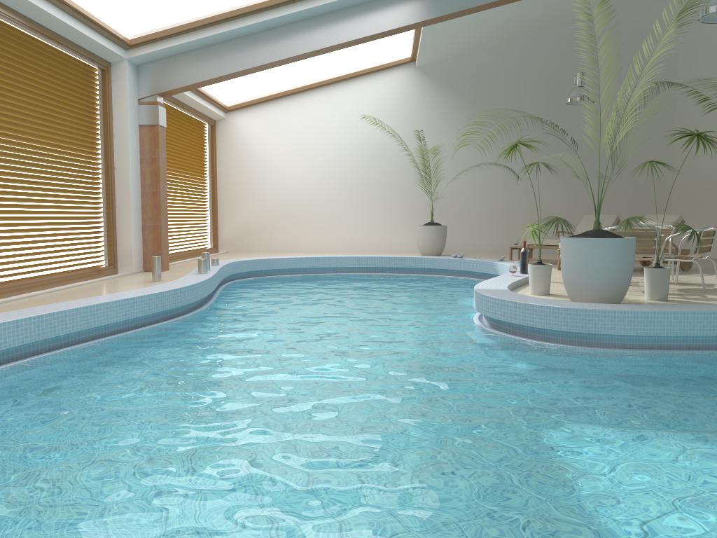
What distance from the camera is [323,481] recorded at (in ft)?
8.46

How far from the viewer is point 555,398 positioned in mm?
3743

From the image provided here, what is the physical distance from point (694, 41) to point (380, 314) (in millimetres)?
10292

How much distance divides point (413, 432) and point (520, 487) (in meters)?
0.74

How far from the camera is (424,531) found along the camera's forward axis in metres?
2.17

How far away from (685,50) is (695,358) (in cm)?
1083

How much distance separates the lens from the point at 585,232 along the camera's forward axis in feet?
19.2

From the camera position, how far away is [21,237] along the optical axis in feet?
23.4

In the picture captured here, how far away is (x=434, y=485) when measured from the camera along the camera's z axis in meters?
2.54

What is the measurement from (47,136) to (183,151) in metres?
5.09

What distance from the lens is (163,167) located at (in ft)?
30.9

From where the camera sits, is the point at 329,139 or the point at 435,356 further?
the point at 329,139

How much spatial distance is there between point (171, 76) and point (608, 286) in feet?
22.5

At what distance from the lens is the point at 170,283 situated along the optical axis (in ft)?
23.2

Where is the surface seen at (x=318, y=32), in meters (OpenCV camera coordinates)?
(-0.58, -3.42, 8.99)

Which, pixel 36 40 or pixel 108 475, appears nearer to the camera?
pixel 108 475

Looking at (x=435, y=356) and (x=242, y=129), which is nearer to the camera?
(x=435, y=356)

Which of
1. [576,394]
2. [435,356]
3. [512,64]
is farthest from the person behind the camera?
[512,64]

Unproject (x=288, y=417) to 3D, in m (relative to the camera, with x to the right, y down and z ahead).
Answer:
(-0.38, 0.81, 3.40)

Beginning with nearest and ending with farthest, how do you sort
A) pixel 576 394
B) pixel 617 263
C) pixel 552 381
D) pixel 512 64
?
pixel 576 394
pixel 552 381
pixel 617 263
pixel 512 64

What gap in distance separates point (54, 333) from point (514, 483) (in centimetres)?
395

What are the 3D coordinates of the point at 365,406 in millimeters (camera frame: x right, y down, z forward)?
(38, 796, 3593)

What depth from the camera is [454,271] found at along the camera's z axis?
447 inches
